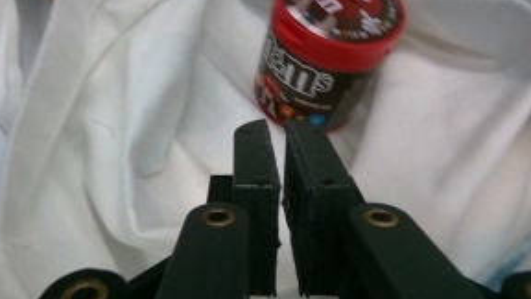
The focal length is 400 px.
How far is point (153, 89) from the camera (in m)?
0.193
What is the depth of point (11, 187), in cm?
18.0
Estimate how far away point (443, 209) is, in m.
0.184
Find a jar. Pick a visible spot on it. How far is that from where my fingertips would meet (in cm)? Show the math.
Where the fingertips would meet: at (274, 150), depth ≈ 11.2 cm
Jar: at (327, 45), depth ≈ 17.8 cm
Ahead = object depth − fingertip depth = 17.8 − 11.2 = 6.6 cm
Right of the fingertips ≈ 2.9 cm
Down from the fingertips ≈ -4.3 cm
Total distance = √(ahead² + right² + down²) = √(6.6² + 2.9² + (-4.3)²) = 8.4 cm
